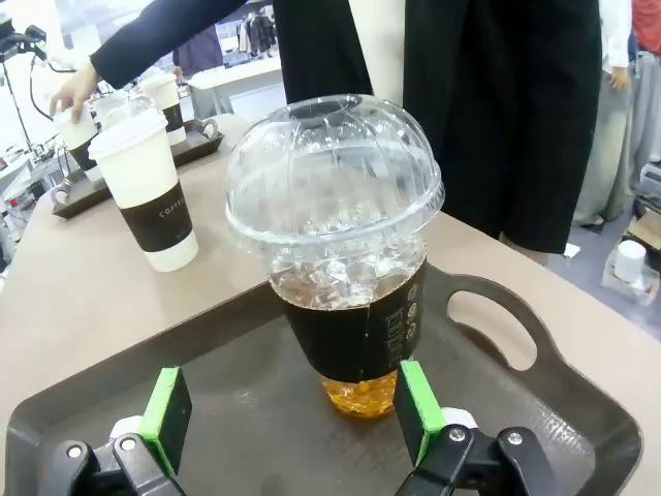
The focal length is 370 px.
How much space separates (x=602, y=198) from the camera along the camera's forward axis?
1602 mm

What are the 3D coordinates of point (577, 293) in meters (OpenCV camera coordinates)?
(0.211, 0.032, 0.271)

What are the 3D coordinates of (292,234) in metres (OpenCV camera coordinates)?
(-0.013, -0.008, 0.128)

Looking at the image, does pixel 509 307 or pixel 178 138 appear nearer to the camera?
pixel 509 307

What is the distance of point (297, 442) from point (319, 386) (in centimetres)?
4.4

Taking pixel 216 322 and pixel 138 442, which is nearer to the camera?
pixel 138 442

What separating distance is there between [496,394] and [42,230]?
2.589 feet

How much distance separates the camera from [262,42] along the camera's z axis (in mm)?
6347

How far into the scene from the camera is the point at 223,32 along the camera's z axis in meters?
6.156

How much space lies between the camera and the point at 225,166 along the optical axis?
0.634 metres

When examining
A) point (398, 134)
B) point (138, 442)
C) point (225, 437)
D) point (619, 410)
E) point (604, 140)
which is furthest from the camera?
point (604, 140)

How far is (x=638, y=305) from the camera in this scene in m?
1.237

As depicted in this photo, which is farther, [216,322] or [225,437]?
[216,322]

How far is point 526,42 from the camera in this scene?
319 mm

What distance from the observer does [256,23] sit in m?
6.108

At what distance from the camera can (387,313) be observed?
0.156 meters

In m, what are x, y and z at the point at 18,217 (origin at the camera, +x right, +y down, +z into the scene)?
(-2.533, -0.320, 2.253)

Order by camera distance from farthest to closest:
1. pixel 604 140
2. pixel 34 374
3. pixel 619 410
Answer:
1. pixel 604 140
2. pixel 34 374
3. pixel 619 410

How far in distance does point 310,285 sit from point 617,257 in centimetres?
175.4

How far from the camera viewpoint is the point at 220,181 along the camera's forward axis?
0.581 metres

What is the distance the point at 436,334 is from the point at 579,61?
32.3 cm

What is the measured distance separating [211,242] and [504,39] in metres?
0.409

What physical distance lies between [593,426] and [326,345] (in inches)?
6.93
